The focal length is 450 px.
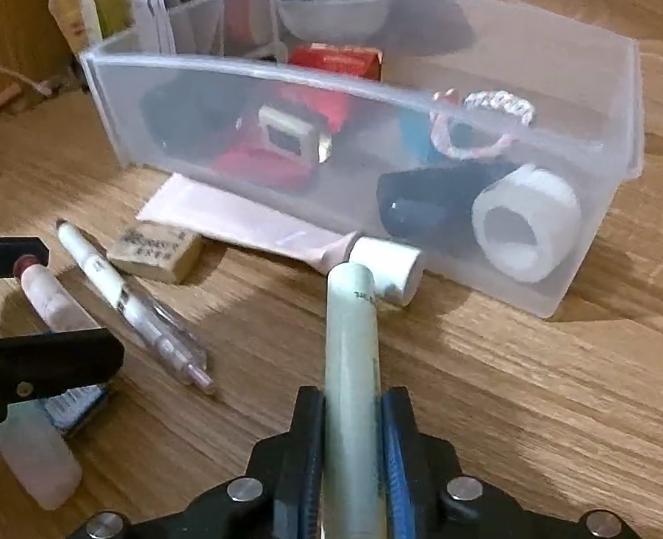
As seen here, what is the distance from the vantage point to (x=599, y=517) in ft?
0.206

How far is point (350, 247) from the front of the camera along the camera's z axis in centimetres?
16.3

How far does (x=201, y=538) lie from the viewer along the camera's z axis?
0.063 metres

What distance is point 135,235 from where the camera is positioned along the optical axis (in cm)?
19.0

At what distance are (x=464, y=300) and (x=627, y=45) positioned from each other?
17.5 centimetres

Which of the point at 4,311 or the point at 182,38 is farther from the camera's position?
the point at 182,38

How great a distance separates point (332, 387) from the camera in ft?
0.385

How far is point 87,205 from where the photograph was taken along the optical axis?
0.231 metres

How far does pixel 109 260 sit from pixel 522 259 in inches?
6.68

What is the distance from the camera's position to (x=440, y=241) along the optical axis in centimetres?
16.1

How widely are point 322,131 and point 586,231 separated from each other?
0.095 meters

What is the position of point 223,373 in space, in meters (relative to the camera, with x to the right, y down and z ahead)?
(-0.038, 0.036, 0.152)

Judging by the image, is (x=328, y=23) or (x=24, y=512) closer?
(x=24, y=512)

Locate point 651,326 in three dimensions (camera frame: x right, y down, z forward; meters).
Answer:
(0.129, 0.022, 0.148)

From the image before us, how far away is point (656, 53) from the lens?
0.263 metres

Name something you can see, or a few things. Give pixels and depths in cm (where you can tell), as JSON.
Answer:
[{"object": "pale green tube", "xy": [350, 360], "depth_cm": 12.0}, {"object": "clear bin", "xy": [597, 147]}]

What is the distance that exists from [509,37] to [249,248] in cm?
19.2

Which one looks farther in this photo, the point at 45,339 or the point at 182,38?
the point at 182,38
